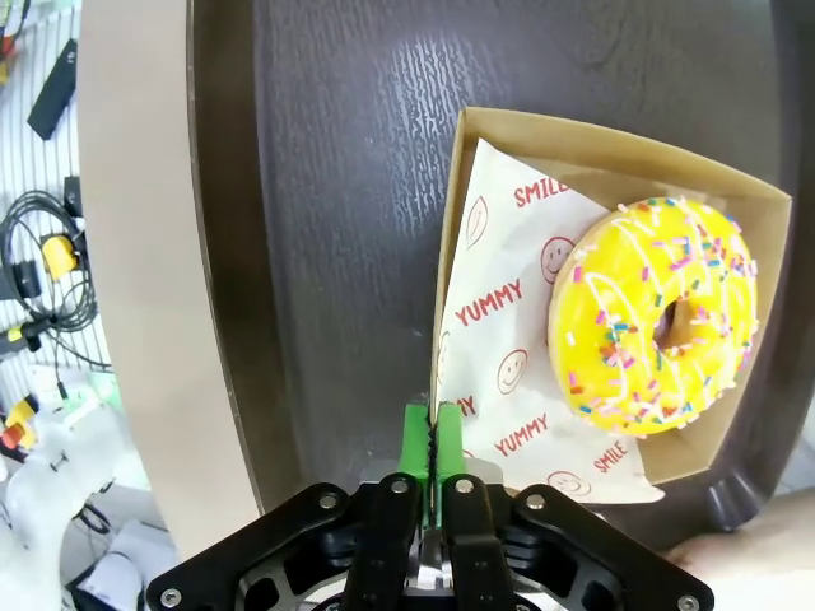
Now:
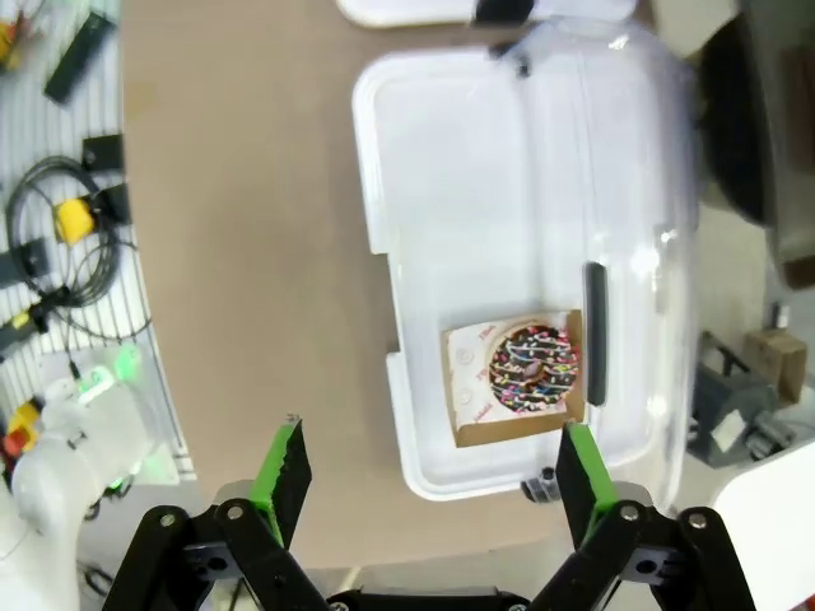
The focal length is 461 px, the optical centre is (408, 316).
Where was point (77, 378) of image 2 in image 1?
[64, 397]
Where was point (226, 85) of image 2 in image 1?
[170, 184]
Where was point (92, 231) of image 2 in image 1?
[74, 268]
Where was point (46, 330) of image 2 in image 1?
[39, 345]
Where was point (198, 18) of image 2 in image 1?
[143, 100]
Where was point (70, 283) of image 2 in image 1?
[58, 310]
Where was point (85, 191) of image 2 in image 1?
[67, 231]
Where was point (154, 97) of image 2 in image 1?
[106, 184]
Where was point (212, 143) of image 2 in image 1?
[159, 242]
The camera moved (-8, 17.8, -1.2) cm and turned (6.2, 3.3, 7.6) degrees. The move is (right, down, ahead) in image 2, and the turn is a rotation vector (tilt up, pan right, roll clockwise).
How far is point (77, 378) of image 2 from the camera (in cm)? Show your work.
Match in image 1: (64, 397)
Lens distortion: too large to triangulate
Depth ≈ 55.5 cm
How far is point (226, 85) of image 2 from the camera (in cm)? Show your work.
Match in image 1: (170, 184)
Lens distortion: too large to triangulate
Depth ≈ 39.5 cm
